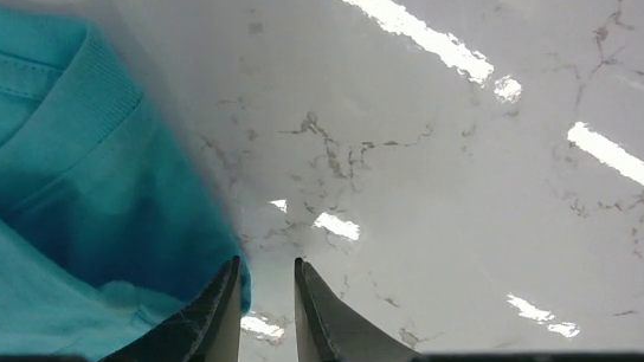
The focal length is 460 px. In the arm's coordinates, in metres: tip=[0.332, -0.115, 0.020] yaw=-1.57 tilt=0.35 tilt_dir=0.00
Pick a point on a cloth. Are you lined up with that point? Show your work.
Cloth: at (59, 228)
Where the gripper would land: (266, 255)
Offset right in the image ≈ -0.064 m
Offset up in the image ≈ 0.014 m
Image right, in the arm's axes = (cos(yaw), sin(yaw)) = (cos(-1.57), sin(-1.57)) = (0.001, -1.000)
Image up, in the arm's axes = (-sin(yaw), cos(yaw)) = (1.000, 0.001)
Move = offset right × image right + offset up × image up = -0.064 × (0.001, -1.000) + 0.014 × (1.000, 0.001) = (0.014, 0.064) m
Goal = tip + move = (0.332, -0.115) + (0.014, 0.064) = (0.346, -0.051) m
Distance to move = √(0.014² + 0.064²) = 0.066 m
Lined up (within 0.02 m)? 0.066 ≥ 0.02, so no
